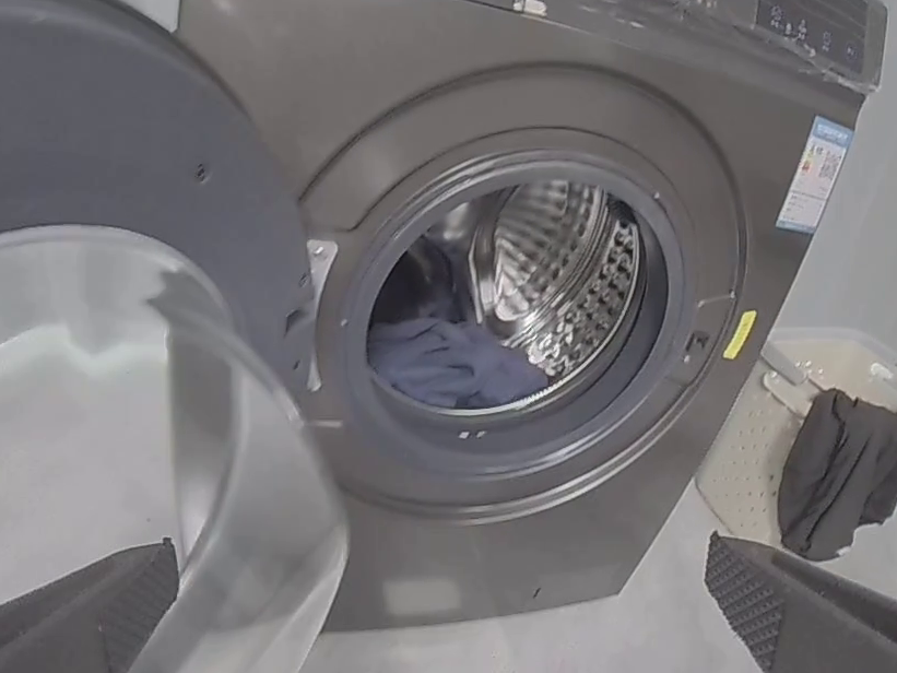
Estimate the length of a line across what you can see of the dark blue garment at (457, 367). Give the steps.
Real size ≈ 10.4 cm
Edge pixels: (457, 321), (457, 408)
Size in pixels = 408 - 321 = 87 px
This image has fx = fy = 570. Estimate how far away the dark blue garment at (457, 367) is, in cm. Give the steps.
Distance from the camera = focal length × real size / size in pixels = 570 × 10.4 / 87 = 68.1 cm
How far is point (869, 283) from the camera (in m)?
1.512
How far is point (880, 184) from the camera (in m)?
1.340
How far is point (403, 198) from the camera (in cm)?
40.8
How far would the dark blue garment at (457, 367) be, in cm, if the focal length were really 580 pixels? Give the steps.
Distance from the camera = focal length × real size / size in pixels = 580 × 10.4 / 87 = 69.3 cm
